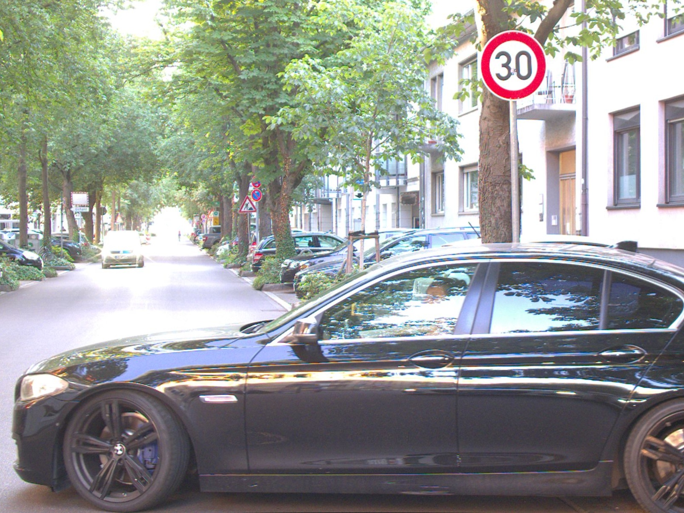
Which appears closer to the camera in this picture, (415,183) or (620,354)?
(620,354)

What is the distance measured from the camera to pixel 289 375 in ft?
25.0

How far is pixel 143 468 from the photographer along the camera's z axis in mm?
7758

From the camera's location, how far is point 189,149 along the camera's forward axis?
7684 centimetres

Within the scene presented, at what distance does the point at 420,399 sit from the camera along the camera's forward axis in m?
7.40

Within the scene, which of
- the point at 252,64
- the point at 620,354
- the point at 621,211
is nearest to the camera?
the point at 620,354

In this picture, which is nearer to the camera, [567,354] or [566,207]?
[567,354]

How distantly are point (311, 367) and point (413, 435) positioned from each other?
63cm

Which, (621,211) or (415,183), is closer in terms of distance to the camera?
(621,211)

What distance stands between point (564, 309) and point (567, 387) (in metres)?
0.57

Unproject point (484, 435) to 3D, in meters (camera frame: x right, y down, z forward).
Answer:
(0.74, 0.92, 7.55)

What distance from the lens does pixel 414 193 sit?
57413mm

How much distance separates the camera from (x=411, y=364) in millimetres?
7591

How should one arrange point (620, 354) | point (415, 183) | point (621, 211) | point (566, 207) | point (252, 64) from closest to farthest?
1. point (620, 354)
2. point (621, 211)
3. point (566, 207)
4. point (252, 64)
5. point (415, 183)

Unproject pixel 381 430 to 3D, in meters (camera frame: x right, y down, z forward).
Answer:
(0.21, 0.90, 7.63)

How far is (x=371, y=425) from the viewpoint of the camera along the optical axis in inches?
296

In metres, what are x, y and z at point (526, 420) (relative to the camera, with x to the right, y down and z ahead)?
(0.94, 0.83, 7.46)

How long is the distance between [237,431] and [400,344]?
0.97 m

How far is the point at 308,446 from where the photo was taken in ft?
25.3

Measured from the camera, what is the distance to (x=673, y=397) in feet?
24.0

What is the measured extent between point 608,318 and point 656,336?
0.62 m

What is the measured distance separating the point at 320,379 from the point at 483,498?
103cm

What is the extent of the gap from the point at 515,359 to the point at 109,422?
7.23ft
